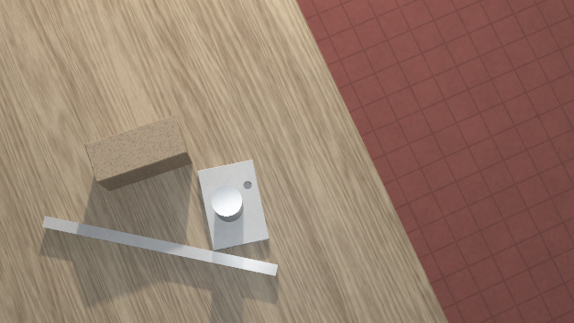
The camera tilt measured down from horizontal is 78°.
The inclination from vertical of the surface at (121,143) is 90°.
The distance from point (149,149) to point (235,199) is 0.10 m.
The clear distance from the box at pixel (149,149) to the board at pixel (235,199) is 0.01 m.
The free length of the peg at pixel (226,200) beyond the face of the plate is 0.05 m.
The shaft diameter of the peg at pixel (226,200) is 0.03 m.
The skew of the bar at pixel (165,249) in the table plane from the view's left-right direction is 12°.
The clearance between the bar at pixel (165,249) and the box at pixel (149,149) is 0.04 m.
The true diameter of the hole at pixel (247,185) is 0.01 m.
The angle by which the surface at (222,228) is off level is 0°.
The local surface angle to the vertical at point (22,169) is 90°.
